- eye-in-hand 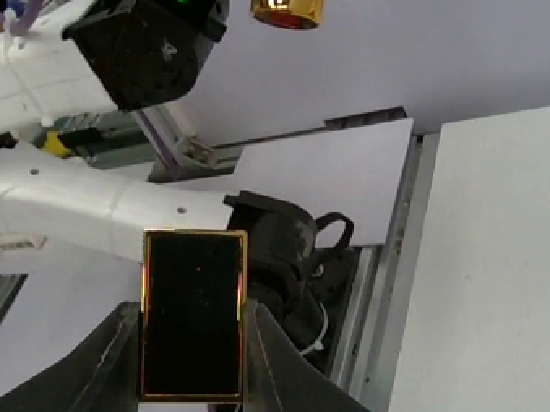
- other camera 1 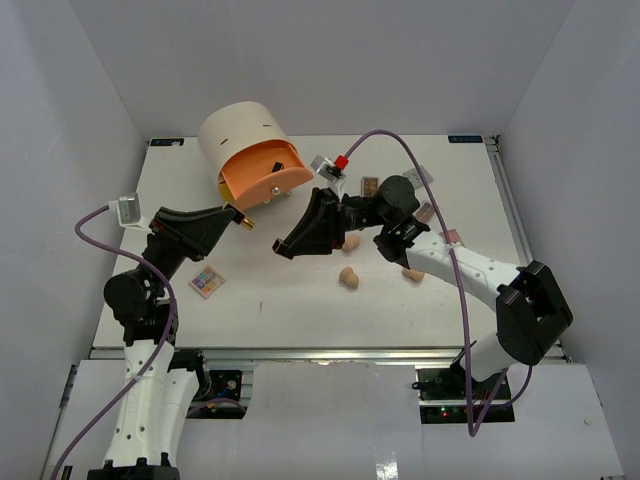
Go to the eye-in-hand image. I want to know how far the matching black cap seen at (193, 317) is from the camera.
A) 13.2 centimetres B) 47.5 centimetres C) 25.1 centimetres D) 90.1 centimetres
A) 13.2 centimetres
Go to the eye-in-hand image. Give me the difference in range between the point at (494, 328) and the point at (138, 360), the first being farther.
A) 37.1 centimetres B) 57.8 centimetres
A) 37.1 centimetres
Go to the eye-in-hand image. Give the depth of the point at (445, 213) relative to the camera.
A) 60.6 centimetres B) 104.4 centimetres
A) 60.6 centimetres
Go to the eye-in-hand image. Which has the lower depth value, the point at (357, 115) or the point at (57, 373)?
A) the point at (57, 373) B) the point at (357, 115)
A) the point at (57, 373)
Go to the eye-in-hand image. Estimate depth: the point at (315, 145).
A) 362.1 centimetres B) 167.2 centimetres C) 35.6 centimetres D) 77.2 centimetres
D) 77.2 centimetres
